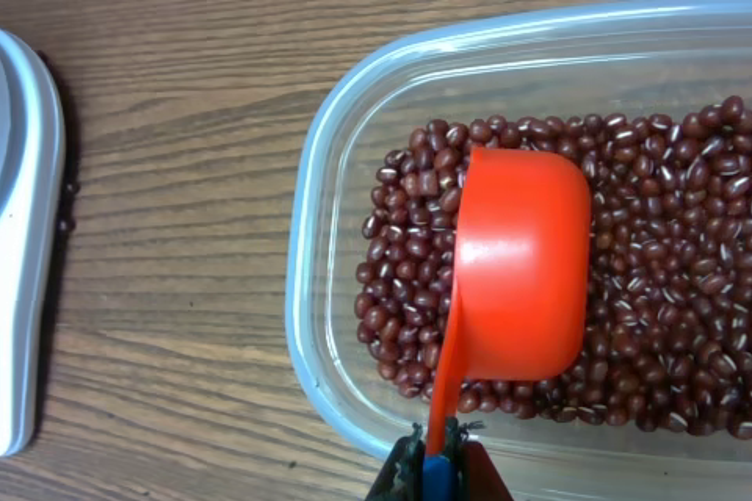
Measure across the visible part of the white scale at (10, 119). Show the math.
Actual span: about 20.7 cm
Edge pixels: (10, 35), (10, 453)
Span in pixels = 453 - 35 = 418 px
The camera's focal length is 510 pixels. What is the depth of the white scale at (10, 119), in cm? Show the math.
Distance = focal length * actual span / span in pixels = 510 * 20.7 / 418 = 25.3 cm
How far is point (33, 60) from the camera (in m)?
0.259
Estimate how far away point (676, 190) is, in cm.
14.9
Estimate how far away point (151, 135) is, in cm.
25.4
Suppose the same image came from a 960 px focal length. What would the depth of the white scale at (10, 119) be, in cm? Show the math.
Distance = focal length * actual span / span in pixels = 960 * 20.7 / 418 = 47.5 cm
